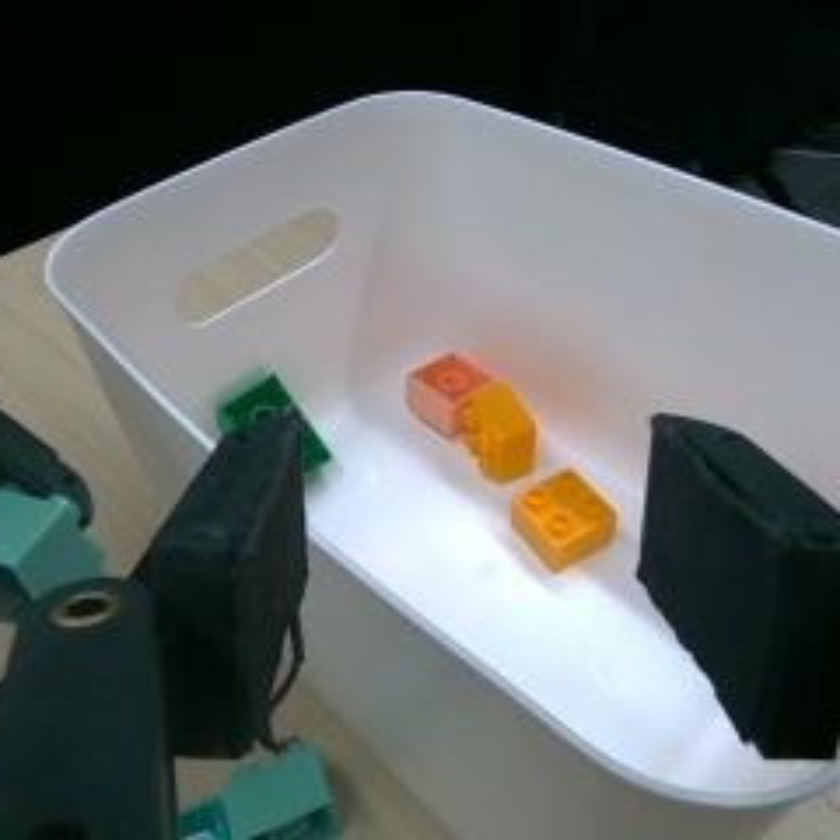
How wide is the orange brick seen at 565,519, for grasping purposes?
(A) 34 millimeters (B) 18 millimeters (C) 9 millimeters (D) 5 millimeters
A
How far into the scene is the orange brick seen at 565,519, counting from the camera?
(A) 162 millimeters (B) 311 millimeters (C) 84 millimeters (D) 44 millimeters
B
